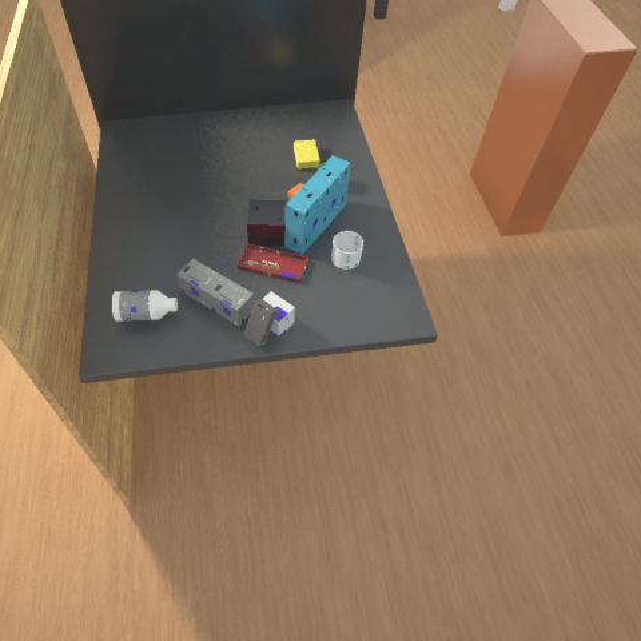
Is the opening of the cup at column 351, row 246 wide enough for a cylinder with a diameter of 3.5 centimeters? yes
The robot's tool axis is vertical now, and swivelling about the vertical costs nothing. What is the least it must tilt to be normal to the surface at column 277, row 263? 0 degrees
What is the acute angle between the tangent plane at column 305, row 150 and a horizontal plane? 0 degrees
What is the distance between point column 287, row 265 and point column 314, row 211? 14.1 centimeters
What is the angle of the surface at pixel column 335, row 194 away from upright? 0 degrees
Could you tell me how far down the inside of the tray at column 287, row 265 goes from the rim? 1.1 centimeters
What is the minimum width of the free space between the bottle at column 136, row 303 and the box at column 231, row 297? 3.9 centimeters
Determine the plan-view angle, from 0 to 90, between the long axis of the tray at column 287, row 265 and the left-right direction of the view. 14 degrees
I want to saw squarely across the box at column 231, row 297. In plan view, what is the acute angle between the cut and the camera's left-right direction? 61 degrees
